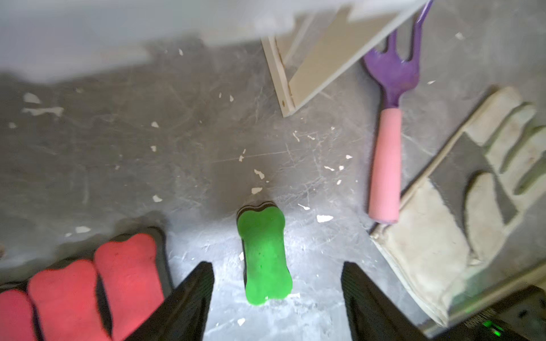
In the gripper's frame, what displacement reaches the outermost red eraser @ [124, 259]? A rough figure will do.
Left 11 cm, down 3 cm, forward 3 cm

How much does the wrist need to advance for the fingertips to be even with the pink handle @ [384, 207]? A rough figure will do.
8 cm

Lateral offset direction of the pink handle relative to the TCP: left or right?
Right

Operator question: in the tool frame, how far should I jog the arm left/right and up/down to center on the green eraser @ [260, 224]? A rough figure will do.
Left 1 cm, down 2 cm

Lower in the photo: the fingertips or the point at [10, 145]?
The fingertips

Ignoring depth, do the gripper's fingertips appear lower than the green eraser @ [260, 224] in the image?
Yes

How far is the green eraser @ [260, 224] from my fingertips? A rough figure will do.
6 cm

